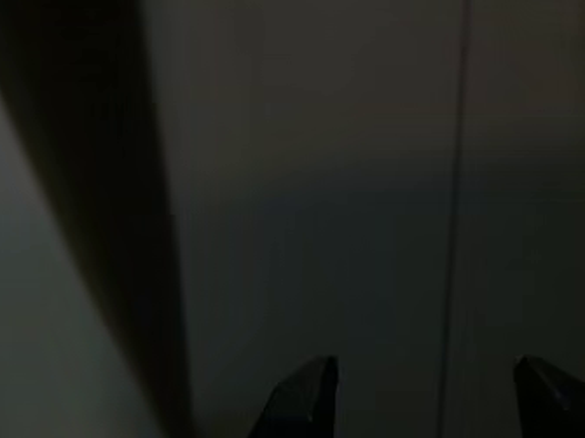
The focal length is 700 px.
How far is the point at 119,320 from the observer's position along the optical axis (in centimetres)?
36.9

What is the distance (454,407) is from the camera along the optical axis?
65.2 centimetres

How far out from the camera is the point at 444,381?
66.3 cm

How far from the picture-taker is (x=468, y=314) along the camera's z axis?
2.254 feet

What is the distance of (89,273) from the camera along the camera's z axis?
32.3 cm

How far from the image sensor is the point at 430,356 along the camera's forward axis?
2.216 feet

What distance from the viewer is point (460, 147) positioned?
2.499 feet

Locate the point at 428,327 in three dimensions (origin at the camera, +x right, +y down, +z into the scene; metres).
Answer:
(0.137, 0.109, 0.687)

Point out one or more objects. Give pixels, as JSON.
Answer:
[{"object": "table leg", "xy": [79, 142]}]

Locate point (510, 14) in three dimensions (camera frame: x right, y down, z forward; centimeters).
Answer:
(25.5, -23.8, 82.0)

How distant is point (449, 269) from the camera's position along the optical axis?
70.9 cm
